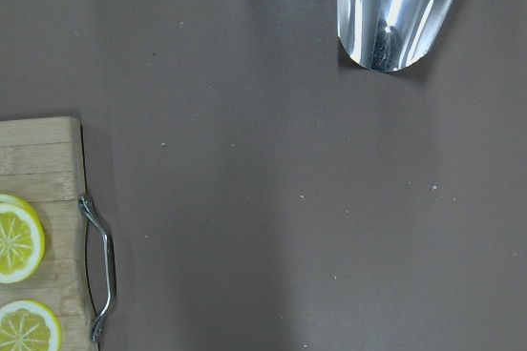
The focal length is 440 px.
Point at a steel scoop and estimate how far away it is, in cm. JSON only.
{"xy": [380, 43], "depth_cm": 32.8}
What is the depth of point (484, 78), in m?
0.339
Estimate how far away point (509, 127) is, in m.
0.340
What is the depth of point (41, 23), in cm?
35.6
